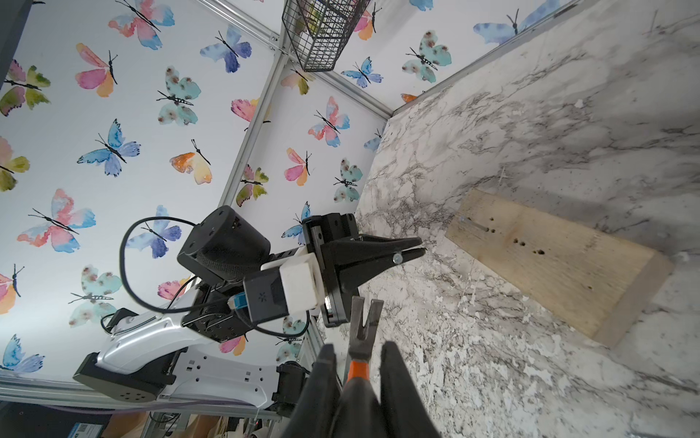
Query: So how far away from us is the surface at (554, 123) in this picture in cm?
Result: 32.3 cm
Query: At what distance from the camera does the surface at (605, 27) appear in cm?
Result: 30.5 cm
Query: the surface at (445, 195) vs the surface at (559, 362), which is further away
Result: The surface at (445, 195)
